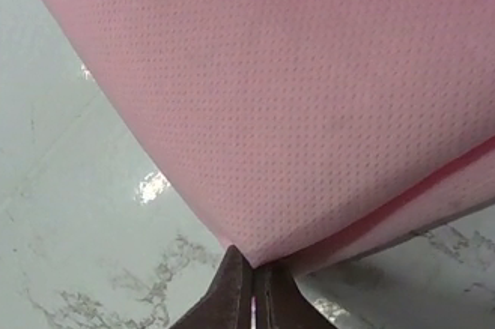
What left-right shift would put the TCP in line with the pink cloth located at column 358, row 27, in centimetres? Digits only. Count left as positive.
-1.9
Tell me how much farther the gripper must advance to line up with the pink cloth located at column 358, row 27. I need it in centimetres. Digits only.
0.6
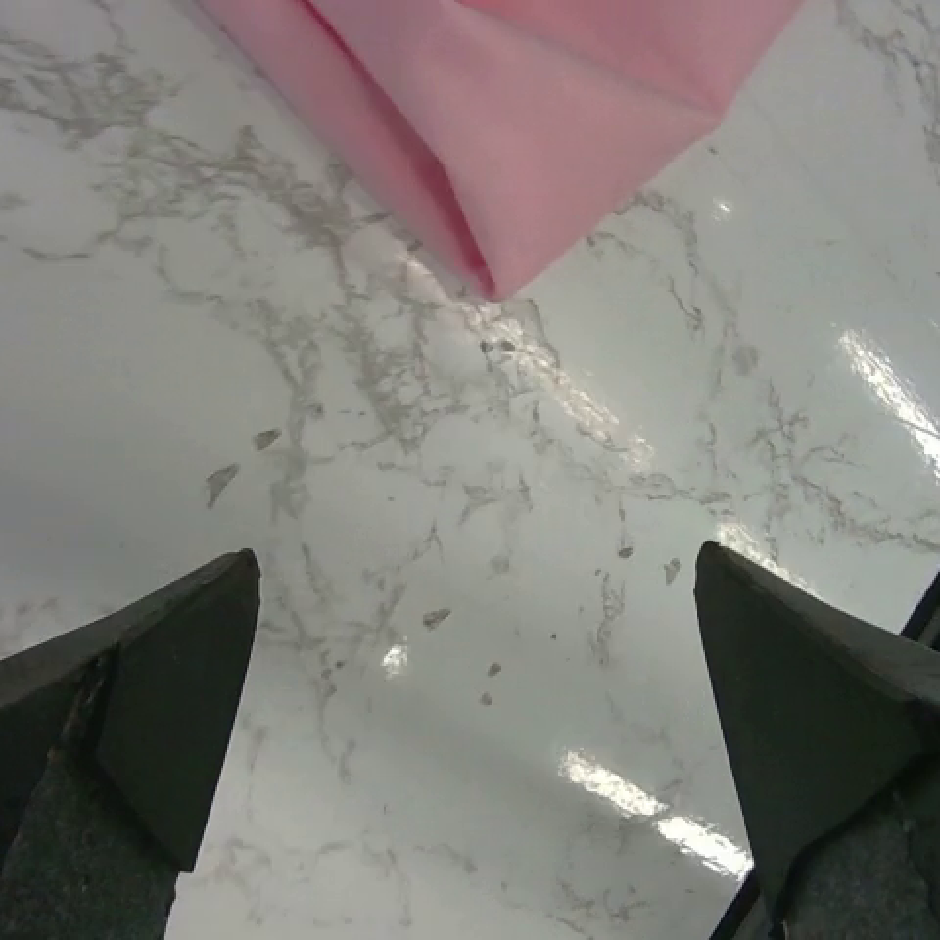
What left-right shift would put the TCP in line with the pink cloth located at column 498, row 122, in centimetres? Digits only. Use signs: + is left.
-0.7
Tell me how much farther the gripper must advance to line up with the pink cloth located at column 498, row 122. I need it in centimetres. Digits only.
13.2
